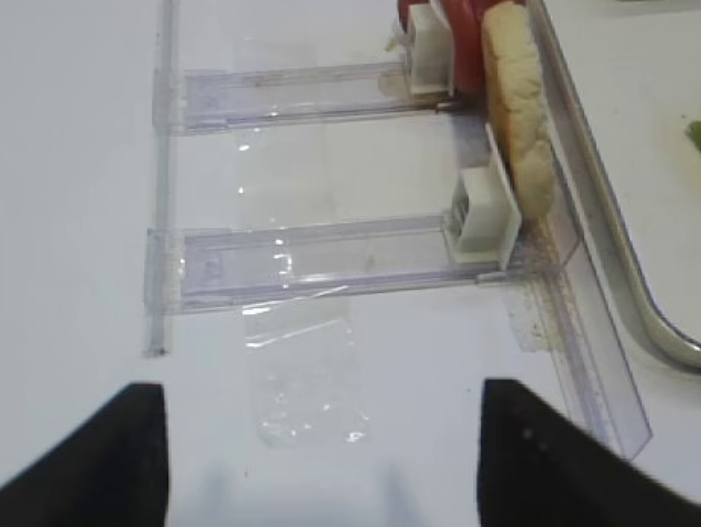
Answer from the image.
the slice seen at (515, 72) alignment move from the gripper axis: 0.07 metres to the right, then 0.03 metres up
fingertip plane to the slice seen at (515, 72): 0.17 metres
